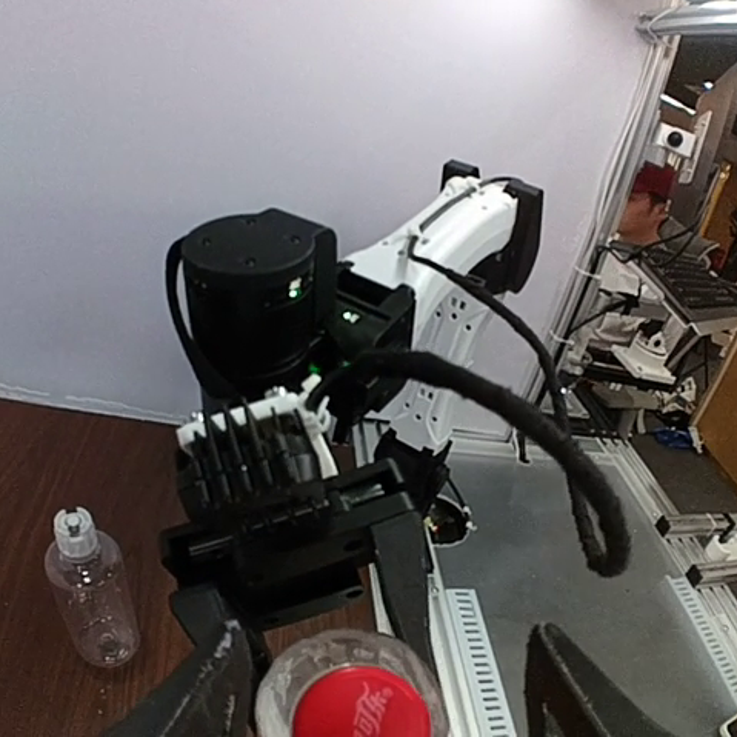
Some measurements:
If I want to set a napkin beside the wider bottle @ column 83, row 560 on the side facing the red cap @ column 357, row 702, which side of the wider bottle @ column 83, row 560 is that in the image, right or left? right
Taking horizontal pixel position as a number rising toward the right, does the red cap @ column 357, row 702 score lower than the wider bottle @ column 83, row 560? no
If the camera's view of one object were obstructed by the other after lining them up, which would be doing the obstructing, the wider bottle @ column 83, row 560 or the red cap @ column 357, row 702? the red cap
